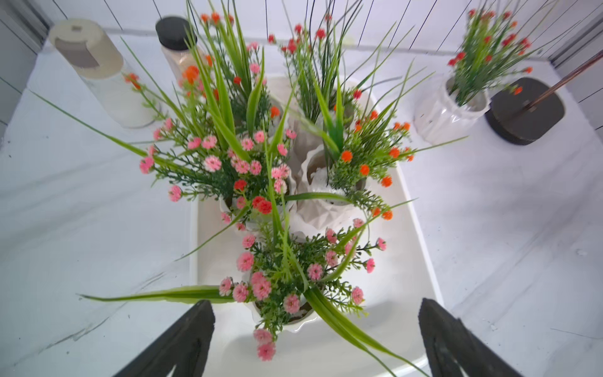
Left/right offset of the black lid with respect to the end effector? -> The horizontal offset in the image from the tool tip to the black lid is 16.2 centimetres to the left.
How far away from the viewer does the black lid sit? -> From where the picture was taken, the black lid is about 24.8 centimetres away.
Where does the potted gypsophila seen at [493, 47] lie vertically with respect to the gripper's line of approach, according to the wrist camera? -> In tool coordinates, the vertical delta from the gripper's pointing axis to the potted gypsophila seen at [493, 47] is 11.8 centimetres up.
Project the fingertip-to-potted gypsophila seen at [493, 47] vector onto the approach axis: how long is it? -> Ignoring sideways offset, the potted gypsophila seen at [493, 47] is ahead of the fingertips along the gripper's pointing direction by 26.4 centimetres.
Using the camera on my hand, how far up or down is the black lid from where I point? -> In the gripper frame, the vertical correction needed to align with the black lid is 13.4 centimetres up.
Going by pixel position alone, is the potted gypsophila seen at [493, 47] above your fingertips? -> Yes.
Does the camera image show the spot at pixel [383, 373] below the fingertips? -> Yes.
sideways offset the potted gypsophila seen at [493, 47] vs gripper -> The left/right gap between the gripper fingers and the potted gypsophila seen at [493, 47] measures 24.0 centimetres to the right.
